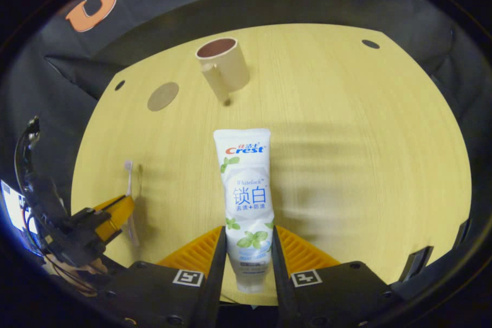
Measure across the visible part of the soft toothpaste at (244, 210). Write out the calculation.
Physical size ≈ 3.6 cm
Edge pixels: (224, 211), (273, 209)
Apparent size = √((273 − 224)² + (211 − 209)²) = 49 px
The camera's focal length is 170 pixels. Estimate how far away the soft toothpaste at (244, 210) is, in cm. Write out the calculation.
Depth = focal length × physical size / apparent size = 170 × 3.6 / 49 = 12.5 cm
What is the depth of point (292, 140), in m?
0.25
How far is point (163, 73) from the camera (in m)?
0.41
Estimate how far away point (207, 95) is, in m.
0.33
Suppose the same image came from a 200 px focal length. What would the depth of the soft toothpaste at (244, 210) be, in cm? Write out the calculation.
Depth = focal length × physical size / apparent size = 200 × 3.6 / 49 = 14.7 cm
